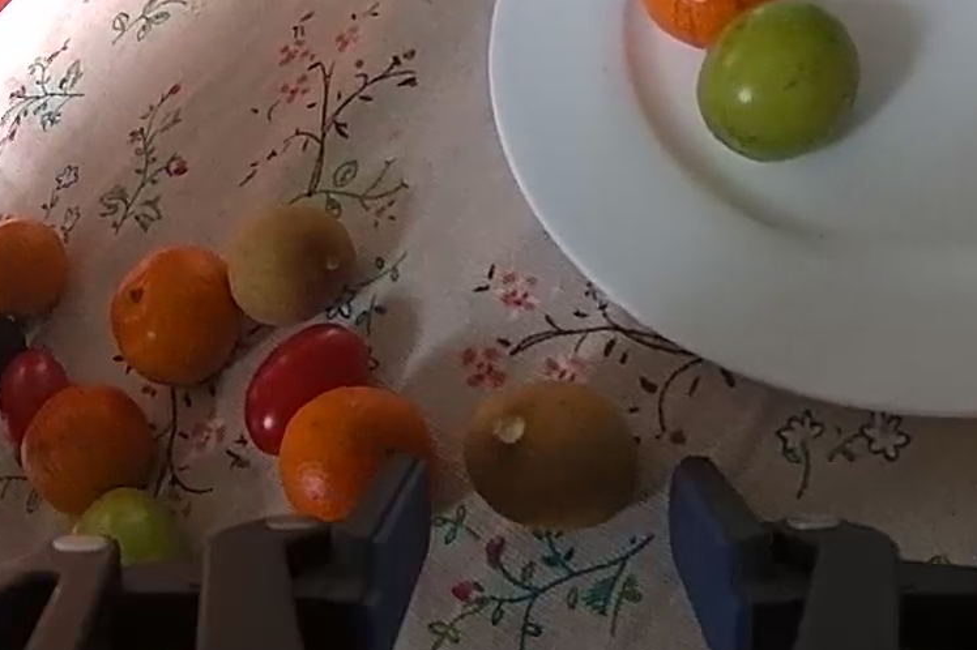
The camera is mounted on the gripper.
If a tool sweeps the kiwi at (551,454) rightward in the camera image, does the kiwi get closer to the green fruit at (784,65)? Yes
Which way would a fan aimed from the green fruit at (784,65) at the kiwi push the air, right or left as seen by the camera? Left
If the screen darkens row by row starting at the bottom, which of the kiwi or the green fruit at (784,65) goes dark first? The kiwi
